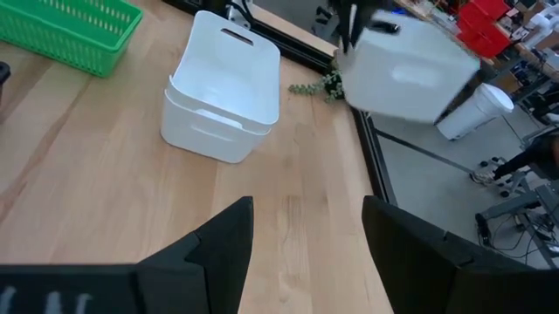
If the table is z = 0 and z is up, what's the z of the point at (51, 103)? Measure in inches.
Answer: Its height is 0.0 in.
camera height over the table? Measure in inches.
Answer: The camera is at 12.6 in.
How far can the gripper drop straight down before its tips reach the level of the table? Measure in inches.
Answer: The tips are 9.4 in up.
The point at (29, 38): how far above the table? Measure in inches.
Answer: Its height is 1.0 in.
